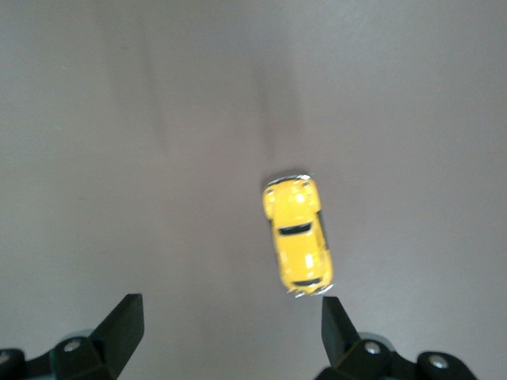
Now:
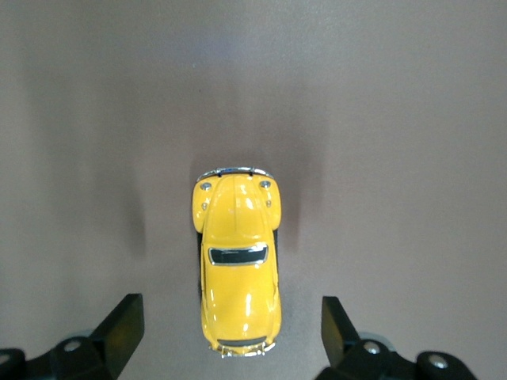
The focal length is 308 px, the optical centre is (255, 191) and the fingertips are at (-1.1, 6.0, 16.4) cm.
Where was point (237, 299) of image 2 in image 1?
[299, 256]
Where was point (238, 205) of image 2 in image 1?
[290, 199]
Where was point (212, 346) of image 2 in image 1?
[289, 290]
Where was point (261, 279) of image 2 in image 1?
[311, 242]
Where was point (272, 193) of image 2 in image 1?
[311, 189]
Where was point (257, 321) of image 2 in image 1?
[313, 268]
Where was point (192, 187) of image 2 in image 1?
[261, 193]
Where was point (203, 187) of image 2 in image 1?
[269, 192]
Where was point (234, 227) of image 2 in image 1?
[290, 213]
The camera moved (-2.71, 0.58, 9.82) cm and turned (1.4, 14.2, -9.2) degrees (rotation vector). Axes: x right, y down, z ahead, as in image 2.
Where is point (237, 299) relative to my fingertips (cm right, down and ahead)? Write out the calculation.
Match in image 1: (299, 256)
Lens distortion: small
Without the rotation = (299, 256) rotated by (-1.4, -14.2, 9.2) degrees = (211, 264)
Parallax in y = 264 - 299 = -35 px
Pixels from centre = 264 - 191 = 73 px
Depth = (focal length × move down - pixels from centre × move ahead) / parallax = (308 × 0.58 - 73 × 9.82) / (-35) = (178.64 - 716.86) / (-35) = -538.22 / (-35) = 15.4 cm
Right of the camera = (x - centre x) × depth / focal length = (237 - 255) × 15.4 / 308 = -0.9 cm
Down from the camera = (y - centre y) × depth / focal length = (299 - 191) × 15.4 / 308 = 5.4 cm
From the fingertips = (right, down, depth) - fingertips = (-0.9, 5.4, 15.4) - (-1.1, 6.0, 16.4) = (0.2, -0.6, -1.0) cm
If I closed now, would that point be between the fingertips? yes
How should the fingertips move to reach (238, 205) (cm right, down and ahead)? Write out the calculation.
Match in image 1: (290, 199)
Lens distortion: small
Without the rotation = (290, 199) rotated by (-1.4, -14.2, 9.2) degrees = (211, 206)
Parallax in x = 211 - 238 = -27 px
Pixels from centre = 211 - 255 = -44 px
Depth = (focal length × move right - pixels from centre × move ahead) / parallax = (308 × (-2.71) - (-44) × 9.82) / (-27) = (-834.68 - (-432.08)) / (-27) = -402.6 / (-27) = 14.9 cm
Right of the camera = (x - centre x) × depth / focal length = (238 - 255) × 14.9 / 308 = -0.8 cm
Down from the camera = (y - centre y) × depth / focal length = (205 - 191) × 14.9 / 308 = 0.7 cm
From the fingertips = (right, down, depth) - fingertips = (-0.8, 0.7, 14.9) - (-1.1, 6.0, 16.4) = (0.3, -5.3, -1.5) cm
If I closed now, would that point be between the fingertips? no
